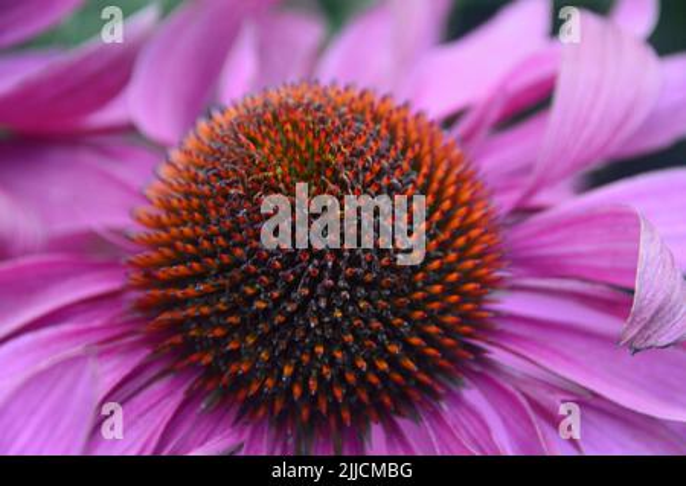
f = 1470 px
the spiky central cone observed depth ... 13 cm
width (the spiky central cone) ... 3 cm
